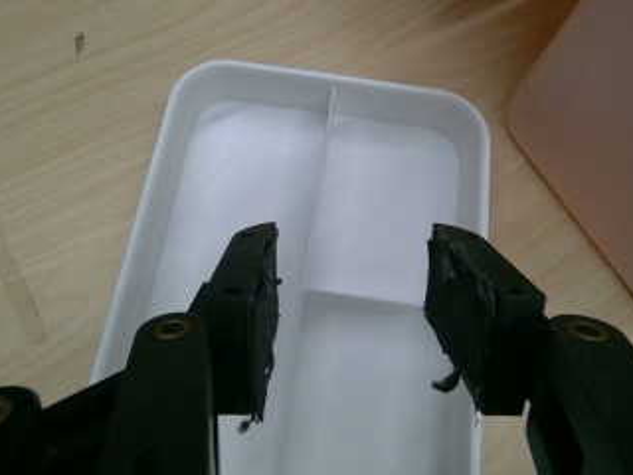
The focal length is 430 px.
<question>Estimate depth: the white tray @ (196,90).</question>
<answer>Somewhere near 22.6 cm.</answer>
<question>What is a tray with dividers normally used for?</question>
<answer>It is used for holding and sorting small items into separate sections.</answer>
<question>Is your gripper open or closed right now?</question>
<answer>It is open.</answer>
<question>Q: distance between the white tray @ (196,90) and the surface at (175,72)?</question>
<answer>Estimated: 3.4 cm.</answer>
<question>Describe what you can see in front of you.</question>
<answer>A white tray with divided compartments sits on a light wood-grain surface, beneath my black gripper fingers. Part of a smooth orange-pink object is visible at the upper right.</answer>
